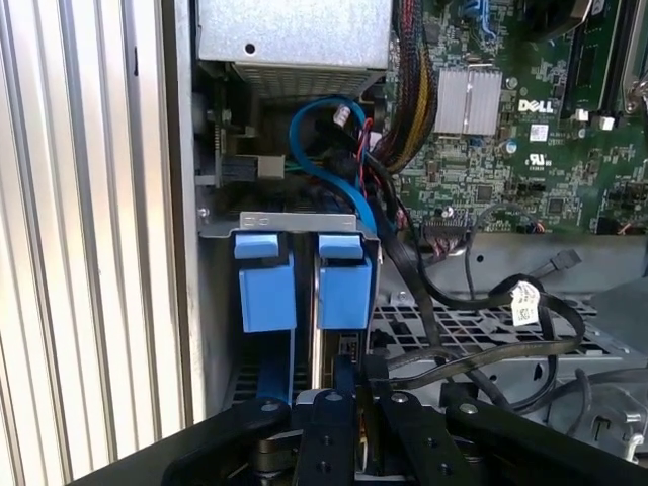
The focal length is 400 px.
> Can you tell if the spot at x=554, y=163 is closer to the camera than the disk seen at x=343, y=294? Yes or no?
no
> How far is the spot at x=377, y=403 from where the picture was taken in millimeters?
114
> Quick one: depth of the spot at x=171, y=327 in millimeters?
327
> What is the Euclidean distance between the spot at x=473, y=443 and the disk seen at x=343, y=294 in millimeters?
75
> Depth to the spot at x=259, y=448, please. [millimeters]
101
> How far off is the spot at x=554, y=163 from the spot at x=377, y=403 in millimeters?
259
